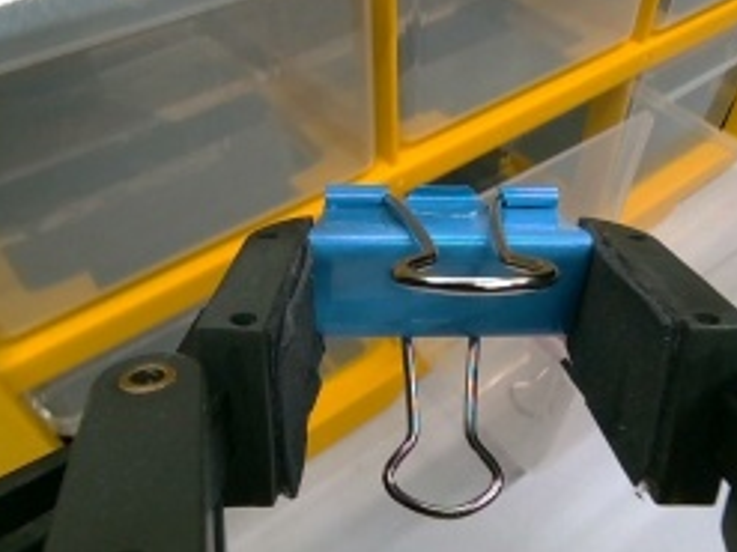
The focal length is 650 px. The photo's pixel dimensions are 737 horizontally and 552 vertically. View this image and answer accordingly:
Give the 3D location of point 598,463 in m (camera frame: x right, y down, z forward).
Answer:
(0.093, 0.076, 0.258)

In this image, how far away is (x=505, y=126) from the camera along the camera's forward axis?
22.0cm

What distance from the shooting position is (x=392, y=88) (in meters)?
0.18

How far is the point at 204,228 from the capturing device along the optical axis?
0.573 ft

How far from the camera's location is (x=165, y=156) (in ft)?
0.51

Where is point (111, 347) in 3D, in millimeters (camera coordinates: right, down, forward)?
(-68, 19, 177)

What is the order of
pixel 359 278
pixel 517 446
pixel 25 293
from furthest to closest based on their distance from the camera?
pixel 517 446 > pixel 25 293 > pixel 359 278

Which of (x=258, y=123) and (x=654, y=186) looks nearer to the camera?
(x=258, y=123)

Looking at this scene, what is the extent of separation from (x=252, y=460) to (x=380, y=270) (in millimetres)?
34

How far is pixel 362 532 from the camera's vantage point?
24.5cm

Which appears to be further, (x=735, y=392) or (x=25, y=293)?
(x=25, y=293)

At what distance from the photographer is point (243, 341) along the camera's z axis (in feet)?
0.24

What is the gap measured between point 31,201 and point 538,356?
0.454ft

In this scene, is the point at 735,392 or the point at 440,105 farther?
the point at 440,105

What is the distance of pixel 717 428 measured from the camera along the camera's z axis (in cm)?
7.4

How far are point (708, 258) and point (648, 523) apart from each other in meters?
0.10

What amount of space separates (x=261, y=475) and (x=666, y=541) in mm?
214

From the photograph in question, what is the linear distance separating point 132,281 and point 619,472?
0.649 ft

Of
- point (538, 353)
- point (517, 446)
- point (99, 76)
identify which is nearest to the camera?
point (99, 76)

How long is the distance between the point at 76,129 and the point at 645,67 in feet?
0.70

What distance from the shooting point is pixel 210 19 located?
14.0 cm

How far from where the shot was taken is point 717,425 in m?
0.07

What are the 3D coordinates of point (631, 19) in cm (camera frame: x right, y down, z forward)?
(9.9, -9.6, 23.7)
